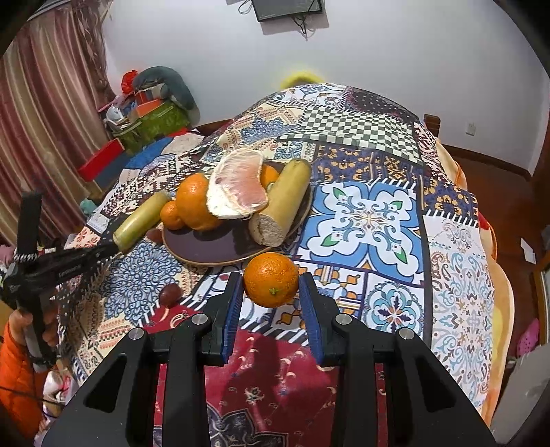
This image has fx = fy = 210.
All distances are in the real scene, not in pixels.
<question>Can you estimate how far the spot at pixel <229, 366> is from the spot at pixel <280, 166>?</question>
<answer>about 25.3 cm</answer>
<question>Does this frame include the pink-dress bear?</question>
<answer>no</answer>
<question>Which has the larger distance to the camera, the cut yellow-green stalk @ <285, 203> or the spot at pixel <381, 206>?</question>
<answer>the spot at pixel <381, 206></answer>
